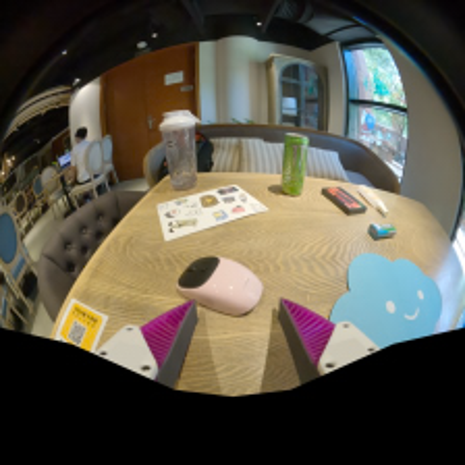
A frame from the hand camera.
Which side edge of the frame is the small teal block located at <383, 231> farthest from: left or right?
left

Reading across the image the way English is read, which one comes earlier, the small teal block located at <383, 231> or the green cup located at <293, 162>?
the green cup

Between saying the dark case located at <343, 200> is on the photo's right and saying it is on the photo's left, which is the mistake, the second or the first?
the second

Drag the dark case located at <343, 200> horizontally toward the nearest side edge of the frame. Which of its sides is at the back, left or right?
left

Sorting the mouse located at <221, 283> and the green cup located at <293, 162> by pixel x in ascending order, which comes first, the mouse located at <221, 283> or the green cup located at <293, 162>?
the mouse

